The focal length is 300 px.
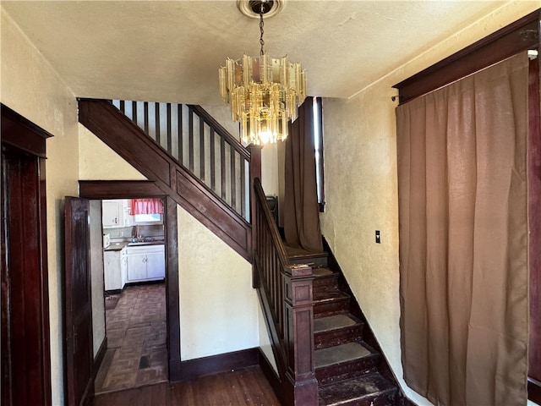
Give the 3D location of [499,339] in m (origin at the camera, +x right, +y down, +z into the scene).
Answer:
(1.19, 0.71, 1.58)

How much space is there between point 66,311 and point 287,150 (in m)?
2.93

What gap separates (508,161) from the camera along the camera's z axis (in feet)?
5.04

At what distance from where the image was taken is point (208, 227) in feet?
10.5

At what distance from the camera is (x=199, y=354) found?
3.18m

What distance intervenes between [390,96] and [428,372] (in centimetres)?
202

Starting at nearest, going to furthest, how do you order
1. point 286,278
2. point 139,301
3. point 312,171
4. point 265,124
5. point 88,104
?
point 265,124 → point 286,278 → point 88,104 → point 312,171 → point 139,301

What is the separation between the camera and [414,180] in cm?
212

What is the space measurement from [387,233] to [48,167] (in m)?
2.57

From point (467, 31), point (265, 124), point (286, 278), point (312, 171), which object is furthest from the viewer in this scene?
point (312, 171)

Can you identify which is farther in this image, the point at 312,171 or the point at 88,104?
the point at 312,171

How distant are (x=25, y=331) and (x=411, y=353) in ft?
8.23

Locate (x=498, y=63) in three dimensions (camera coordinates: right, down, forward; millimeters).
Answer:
(1192, -732, 1589)

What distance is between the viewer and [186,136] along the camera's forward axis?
3.65m

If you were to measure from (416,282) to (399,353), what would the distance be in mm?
724

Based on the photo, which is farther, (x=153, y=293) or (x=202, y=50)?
(x=153, y=293)

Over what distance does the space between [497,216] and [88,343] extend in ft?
10.6

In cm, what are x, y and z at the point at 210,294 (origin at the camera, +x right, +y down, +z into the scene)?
(-63, 98, 323)

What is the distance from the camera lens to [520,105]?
1.48 metres

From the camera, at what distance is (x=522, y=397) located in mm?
1497

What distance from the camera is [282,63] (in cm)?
140

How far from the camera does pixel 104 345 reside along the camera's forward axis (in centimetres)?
370

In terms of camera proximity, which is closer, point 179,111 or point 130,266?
point 179,111
